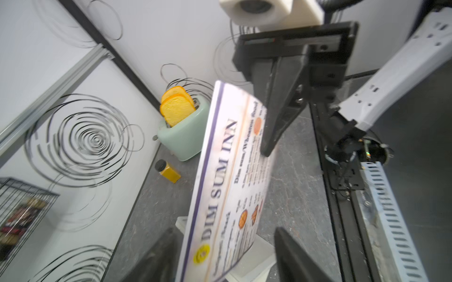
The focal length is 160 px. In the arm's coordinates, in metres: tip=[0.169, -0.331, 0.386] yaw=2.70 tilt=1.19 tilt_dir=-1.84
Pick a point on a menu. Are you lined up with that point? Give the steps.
Menu: pixel (234, 170)
Spot straight below the gripper: (287, 268)
Error right in the picture: about 0.007 m (as if seen from straight overhead; perspective puts the point's pixel left of the landing spot)
Error up in the picture: about 0.040 m
Picture right, in the arm's axes = (cos(yaw), sin(yaw)) = (cos(2.70), sin(2.70)) = (-0.904, 0.427)
Picture up, in the arm's axes = (-sin(yaw), cos(yaw)) = (-0.427, -0.904)
Move = error right * picture right + error up * picture up = 0.007 * (-0.904, 0.427) + 0.040 * (-0.427, -0.904) = (-0.023, -0.033) m
Goal = tip + move = (0.169, -0.331) + (-0.023, -0.033) = (0.146, -0.364) m
Length of the move = sqrt((-0.023)^2 + (-0.033)^2) = 0.040 m
Lined up (within 0.02 m)? 0.040 >= 0.02, so no
